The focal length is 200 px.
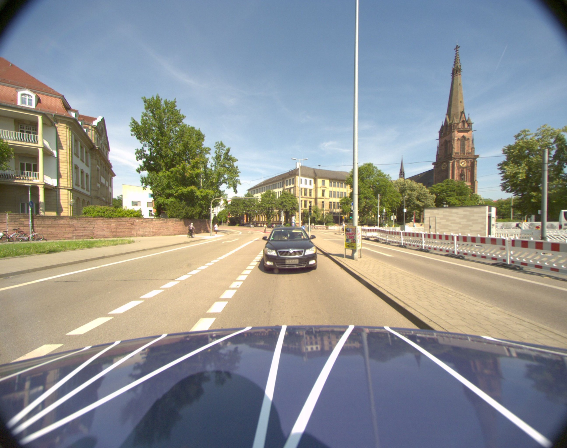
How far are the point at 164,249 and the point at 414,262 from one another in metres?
15.2

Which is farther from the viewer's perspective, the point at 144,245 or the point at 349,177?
the point at 349,177

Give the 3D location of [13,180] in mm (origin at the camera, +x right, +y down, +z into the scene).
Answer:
(-30236, -5109, 22195)

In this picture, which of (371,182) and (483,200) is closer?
(371,182)

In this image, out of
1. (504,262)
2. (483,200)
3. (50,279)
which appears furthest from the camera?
(483,200)

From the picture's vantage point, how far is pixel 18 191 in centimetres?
2414

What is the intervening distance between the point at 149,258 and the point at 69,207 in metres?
27.2

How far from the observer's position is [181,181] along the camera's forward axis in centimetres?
2896

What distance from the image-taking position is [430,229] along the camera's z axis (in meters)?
16.4

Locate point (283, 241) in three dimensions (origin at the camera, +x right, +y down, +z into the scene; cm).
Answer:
(-4, 65, 836)

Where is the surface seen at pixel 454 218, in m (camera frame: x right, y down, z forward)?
(12.85, -0.55, 15.06)

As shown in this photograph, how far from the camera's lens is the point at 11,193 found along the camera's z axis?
78.3 ft

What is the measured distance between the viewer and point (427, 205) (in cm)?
6292

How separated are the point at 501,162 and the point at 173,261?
6504cm

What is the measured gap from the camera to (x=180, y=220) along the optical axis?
1096 inches

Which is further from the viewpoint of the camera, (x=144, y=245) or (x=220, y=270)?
(x=144, y=245)

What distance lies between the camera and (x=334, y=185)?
79912 mm

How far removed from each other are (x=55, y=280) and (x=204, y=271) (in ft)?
15.3

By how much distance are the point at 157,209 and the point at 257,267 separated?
5607cm

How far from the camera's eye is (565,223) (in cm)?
2229

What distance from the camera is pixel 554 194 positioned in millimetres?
33453

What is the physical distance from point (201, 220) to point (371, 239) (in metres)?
25.5

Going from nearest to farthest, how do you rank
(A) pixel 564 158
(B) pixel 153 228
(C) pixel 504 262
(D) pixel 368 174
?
(C) pixel 504 262
(B) pixel 153 228
(A) pixel 564 158
(D) pixel 368 174
